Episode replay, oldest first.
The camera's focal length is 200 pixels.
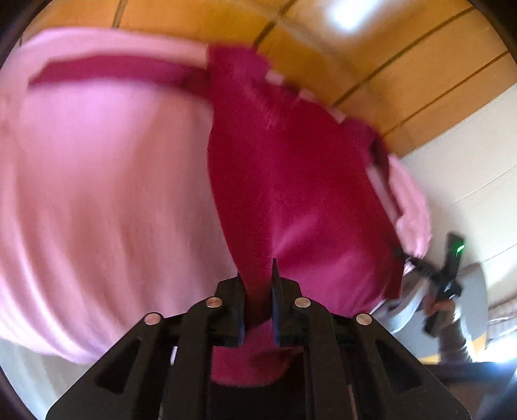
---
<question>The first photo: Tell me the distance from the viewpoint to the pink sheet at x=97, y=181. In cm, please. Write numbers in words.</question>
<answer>Fourteen centimetres</answer>
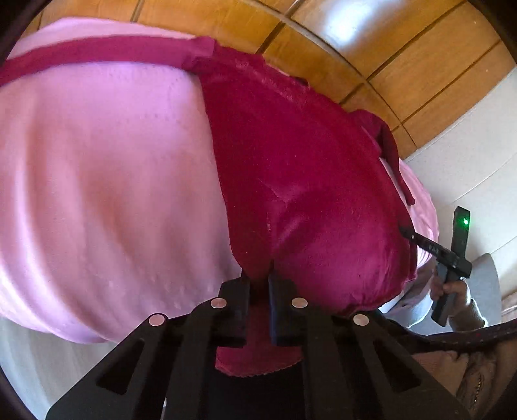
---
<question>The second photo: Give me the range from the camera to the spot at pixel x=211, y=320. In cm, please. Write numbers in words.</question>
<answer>Seven centimetres</answer>
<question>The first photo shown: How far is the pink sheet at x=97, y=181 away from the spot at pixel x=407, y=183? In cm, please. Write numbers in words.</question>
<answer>One hundred six centimetres</answer>
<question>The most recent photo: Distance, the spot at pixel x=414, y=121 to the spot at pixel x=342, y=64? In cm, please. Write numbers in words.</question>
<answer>Fifty-three centimetres</answer>
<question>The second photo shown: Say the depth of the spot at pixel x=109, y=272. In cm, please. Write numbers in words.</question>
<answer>Nine centimetres</answer>
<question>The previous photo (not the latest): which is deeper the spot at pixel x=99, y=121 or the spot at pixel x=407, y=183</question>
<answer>The spot at pixel x=407, y=183</answer>
